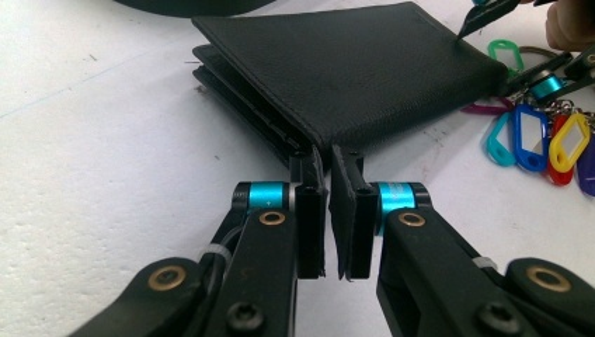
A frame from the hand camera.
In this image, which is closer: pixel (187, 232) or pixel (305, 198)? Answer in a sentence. I'd say pixel (305, 198).
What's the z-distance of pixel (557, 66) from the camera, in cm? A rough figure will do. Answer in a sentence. Its depth is about 19 cm.
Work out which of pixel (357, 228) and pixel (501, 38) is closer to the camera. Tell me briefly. pixel (357, 228)
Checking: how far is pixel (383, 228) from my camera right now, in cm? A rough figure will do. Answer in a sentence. Pixel (383, 228) sits about 8 cm away.
